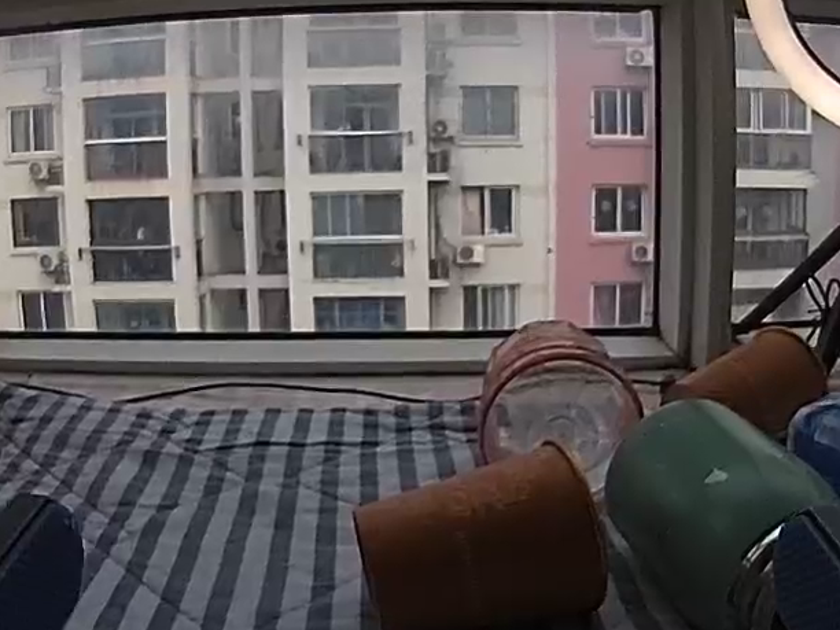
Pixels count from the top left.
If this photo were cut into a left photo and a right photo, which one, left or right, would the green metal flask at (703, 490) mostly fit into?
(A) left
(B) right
(B) right
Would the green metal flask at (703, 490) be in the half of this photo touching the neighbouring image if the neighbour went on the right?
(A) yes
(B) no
(A) yes
